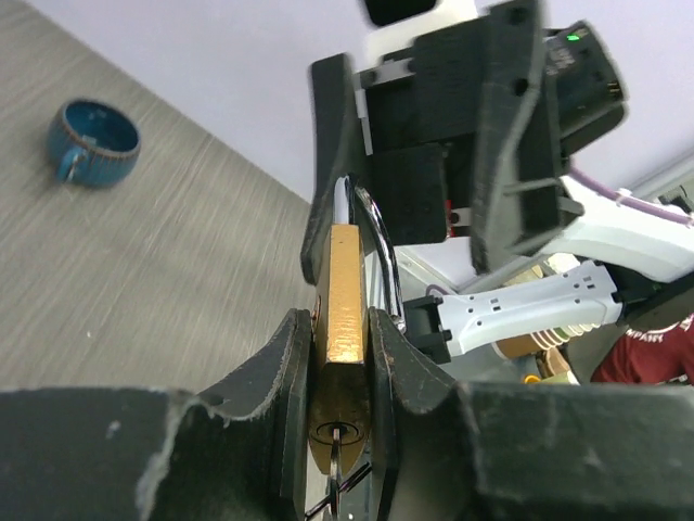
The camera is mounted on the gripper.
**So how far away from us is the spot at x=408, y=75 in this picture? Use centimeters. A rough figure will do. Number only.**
21

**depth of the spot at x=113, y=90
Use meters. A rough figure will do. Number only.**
0.57

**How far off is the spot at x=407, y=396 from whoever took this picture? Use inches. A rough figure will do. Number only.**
3

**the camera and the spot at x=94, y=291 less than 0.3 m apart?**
no

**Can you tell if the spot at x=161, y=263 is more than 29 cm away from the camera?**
yes

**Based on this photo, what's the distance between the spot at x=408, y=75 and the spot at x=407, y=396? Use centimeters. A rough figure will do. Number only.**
18

